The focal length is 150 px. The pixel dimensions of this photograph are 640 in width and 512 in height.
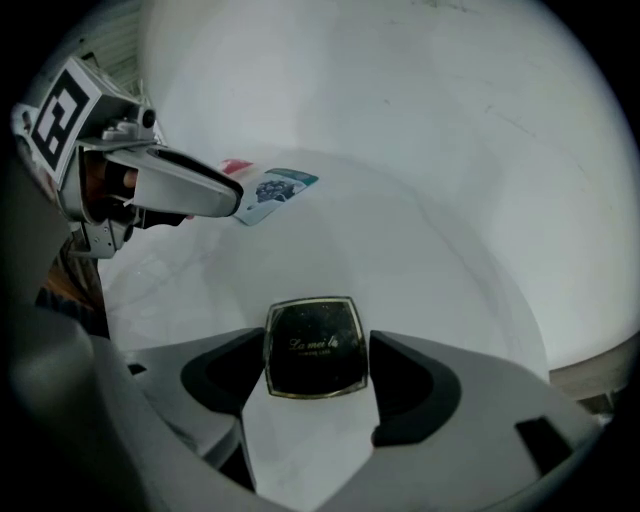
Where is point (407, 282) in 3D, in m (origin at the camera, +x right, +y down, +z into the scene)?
(0.084, 0.026, 0.128)

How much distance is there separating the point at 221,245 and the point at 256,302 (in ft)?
0.315

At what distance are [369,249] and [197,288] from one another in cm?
19.1

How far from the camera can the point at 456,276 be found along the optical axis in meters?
0.125

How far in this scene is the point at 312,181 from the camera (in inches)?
9.11

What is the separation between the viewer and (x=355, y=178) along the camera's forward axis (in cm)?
23.5

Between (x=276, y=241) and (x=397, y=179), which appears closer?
(x=276, y=241)

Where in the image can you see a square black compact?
(312,349)

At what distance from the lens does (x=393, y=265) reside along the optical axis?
0.139 m

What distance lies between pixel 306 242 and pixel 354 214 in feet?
0.239

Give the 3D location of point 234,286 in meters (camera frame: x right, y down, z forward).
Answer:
(-0.083, 0.031, 0.137)

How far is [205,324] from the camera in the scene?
11.5cm

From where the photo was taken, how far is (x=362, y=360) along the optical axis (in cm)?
9.1

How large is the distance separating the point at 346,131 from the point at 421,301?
0.320 meters

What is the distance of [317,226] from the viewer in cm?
17.5

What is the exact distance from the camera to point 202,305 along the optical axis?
0.126 m

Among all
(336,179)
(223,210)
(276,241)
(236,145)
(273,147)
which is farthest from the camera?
(236,145)

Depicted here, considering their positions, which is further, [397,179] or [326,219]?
[397,179]
